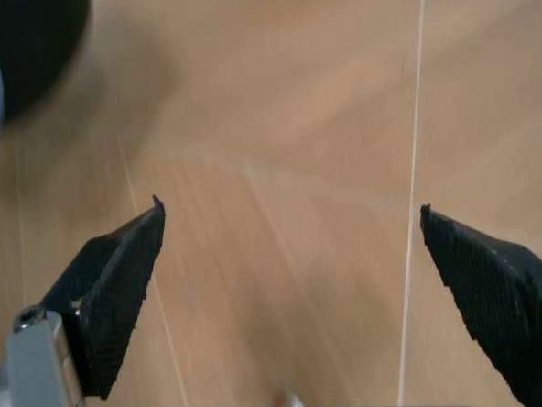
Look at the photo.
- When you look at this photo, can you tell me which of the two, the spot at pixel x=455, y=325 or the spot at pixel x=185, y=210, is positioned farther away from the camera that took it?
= spot at pixel x=185, y=210
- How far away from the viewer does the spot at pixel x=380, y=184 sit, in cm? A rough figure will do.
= 40
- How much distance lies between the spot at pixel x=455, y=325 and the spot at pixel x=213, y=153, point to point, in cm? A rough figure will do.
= 34
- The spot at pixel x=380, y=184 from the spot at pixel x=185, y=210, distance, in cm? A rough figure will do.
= 26
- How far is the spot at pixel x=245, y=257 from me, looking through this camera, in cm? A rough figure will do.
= 36
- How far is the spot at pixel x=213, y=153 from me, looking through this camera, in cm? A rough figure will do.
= 44
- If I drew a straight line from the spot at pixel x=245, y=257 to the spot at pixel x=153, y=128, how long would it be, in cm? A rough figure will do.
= 23
